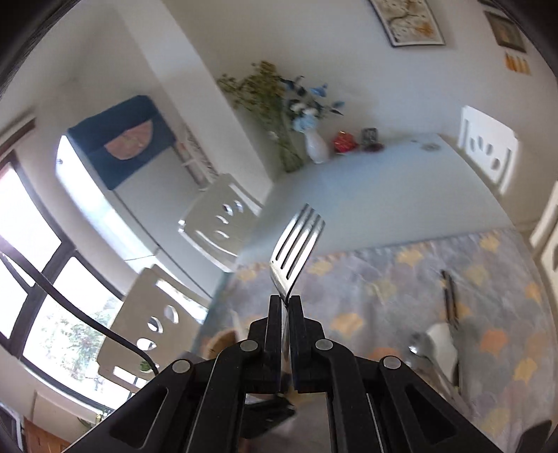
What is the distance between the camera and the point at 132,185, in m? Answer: approximately 0.894 m
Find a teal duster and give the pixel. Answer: I don't see any teal duster in this image.
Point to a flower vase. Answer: 315,146
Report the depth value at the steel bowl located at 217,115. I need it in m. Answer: There isn't a steel bowl in this view.
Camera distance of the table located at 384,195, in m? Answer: approximately 0.574 m
